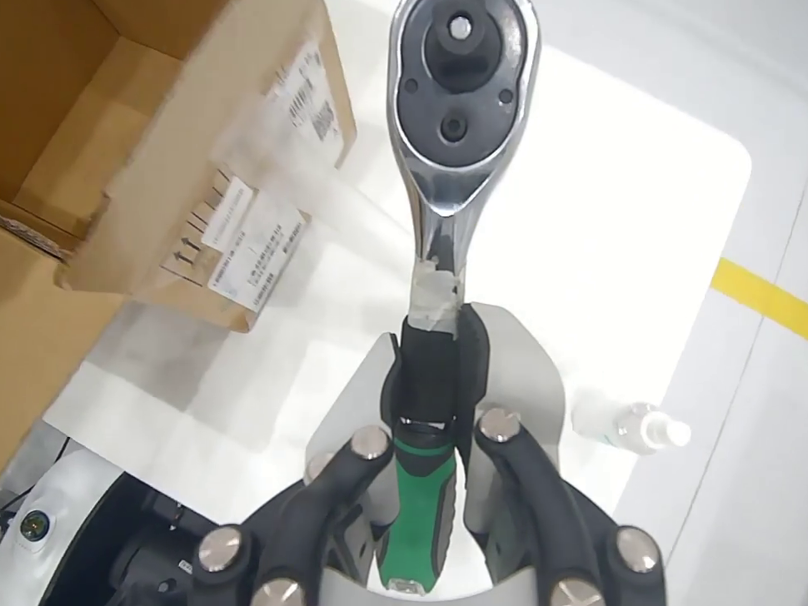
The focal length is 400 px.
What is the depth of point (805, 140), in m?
1.163
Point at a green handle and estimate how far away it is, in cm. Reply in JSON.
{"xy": [412, 553], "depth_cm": 14.3}
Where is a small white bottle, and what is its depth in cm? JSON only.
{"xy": [638, 428], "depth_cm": 28.1}
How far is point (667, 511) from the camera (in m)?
0.945
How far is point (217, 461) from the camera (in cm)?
37.0
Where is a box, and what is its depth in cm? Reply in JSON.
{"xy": [105, 28], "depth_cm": 38.7}
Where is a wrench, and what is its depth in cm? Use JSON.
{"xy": [464, 37], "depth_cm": 8.7}
